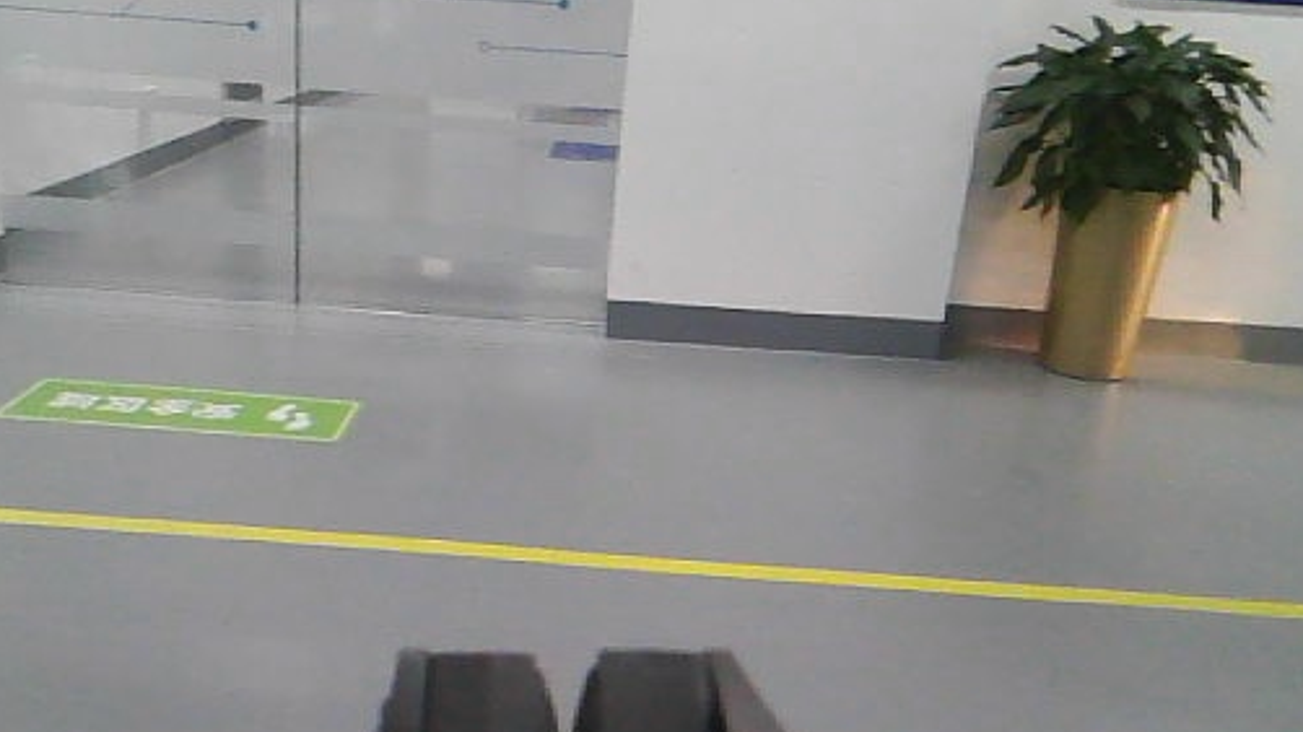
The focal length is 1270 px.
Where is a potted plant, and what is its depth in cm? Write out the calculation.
Position in the image: (1127, 115)
Edges: (1043, 359), (1153, 26)
Size in the image = √((1153 - 1043)² + (359 - 26)²) = 351 px
True size ≈ 92.0 cm
Distance from the camera = focal length · true size / size in the image = 1270 · 92.0 / 351 = 332.9 cm
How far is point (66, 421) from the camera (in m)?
2.785
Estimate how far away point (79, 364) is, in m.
3.162
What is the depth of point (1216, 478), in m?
2.843
